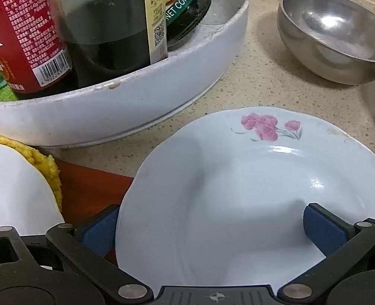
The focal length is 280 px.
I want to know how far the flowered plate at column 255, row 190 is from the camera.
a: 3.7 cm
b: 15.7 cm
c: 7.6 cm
b
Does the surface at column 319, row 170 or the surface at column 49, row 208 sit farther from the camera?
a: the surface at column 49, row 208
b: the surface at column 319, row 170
b
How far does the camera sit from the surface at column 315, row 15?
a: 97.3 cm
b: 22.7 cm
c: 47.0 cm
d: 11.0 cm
b
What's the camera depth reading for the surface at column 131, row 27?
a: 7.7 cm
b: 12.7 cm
b
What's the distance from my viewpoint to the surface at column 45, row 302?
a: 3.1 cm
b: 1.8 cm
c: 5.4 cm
c
